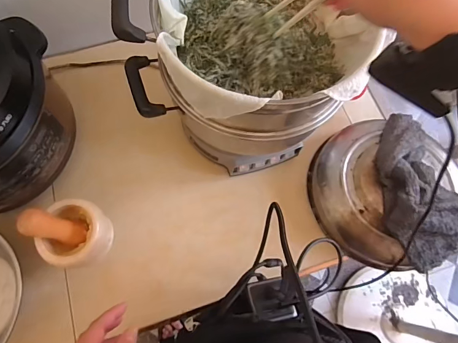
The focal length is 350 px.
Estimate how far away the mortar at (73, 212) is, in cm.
56.5
